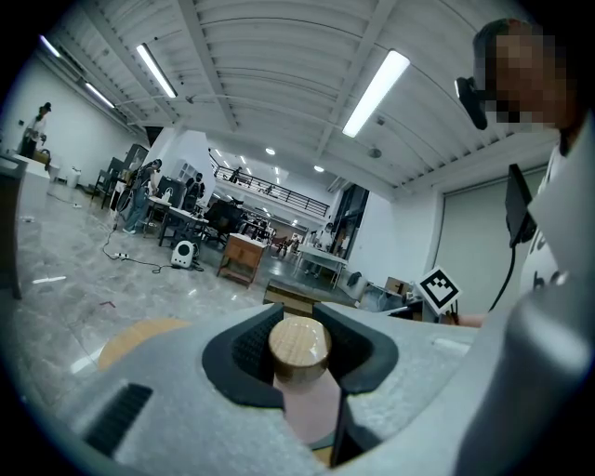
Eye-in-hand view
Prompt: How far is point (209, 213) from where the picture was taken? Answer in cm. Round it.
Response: Looks like 299cm.

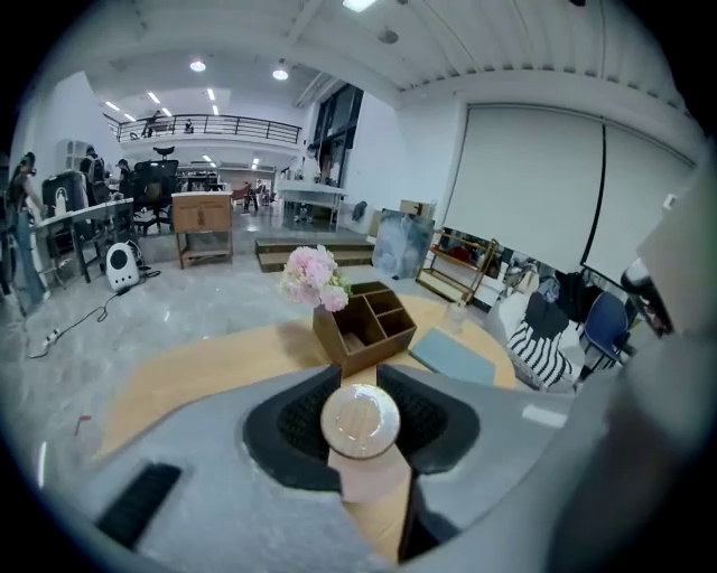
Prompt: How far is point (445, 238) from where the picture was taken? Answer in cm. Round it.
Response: Looks like 213cm.

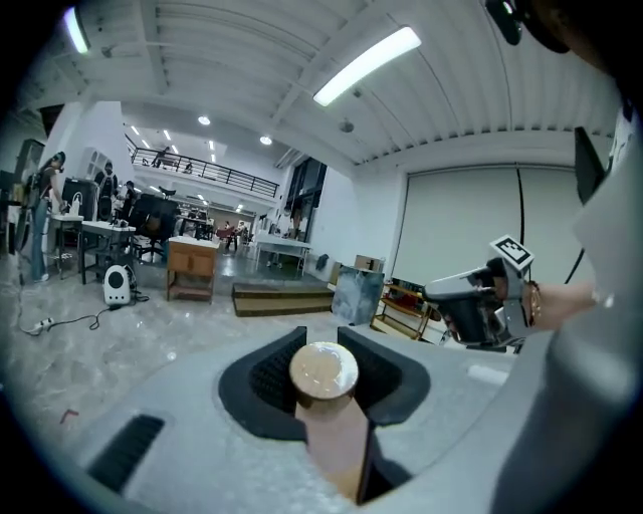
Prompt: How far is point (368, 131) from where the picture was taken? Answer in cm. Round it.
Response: Looks like 189cm.

